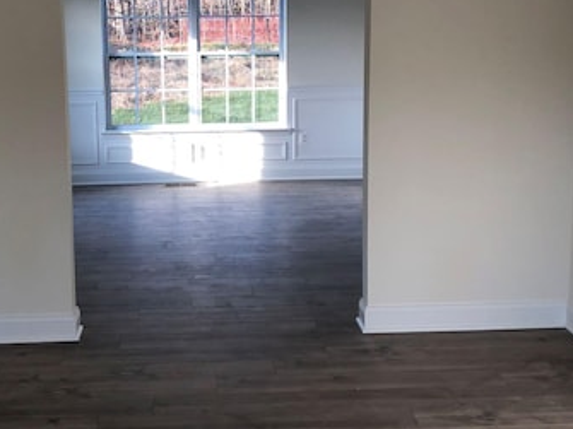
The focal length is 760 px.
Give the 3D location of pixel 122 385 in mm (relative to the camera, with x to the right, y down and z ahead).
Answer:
(-710, 734, 3302)

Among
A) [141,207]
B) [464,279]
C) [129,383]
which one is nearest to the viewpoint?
[129,383]

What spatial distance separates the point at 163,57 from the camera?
7.42 m

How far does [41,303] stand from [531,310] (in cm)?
243

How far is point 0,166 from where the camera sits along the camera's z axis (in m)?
3.51

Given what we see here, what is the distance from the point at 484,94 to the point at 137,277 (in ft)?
7.58

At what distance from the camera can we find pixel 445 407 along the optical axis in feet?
10.5

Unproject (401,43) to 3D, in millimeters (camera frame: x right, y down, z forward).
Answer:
(541, -814, 3619)

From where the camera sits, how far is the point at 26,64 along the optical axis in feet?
11.2

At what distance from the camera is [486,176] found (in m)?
3.82

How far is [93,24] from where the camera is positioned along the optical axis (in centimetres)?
715

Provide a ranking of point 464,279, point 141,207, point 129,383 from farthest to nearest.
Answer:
point 141,207
point 464,279
point 129,383

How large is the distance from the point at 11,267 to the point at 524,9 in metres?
2.75

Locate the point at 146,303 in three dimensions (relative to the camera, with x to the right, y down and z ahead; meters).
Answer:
(-0.79, 0.50, 4.26)

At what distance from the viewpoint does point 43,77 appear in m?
3.44

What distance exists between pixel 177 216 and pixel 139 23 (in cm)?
228

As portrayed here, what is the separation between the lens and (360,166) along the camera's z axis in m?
7.72

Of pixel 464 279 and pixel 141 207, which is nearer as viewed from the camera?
pixel 464 279

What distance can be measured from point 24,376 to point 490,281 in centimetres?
228

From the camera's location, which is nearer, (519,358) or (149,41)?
(519,358)

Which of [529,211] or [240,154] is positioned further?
[240,154]

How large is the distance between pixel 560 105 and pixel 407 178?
0.81m

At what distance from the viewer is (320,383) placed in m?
3.38
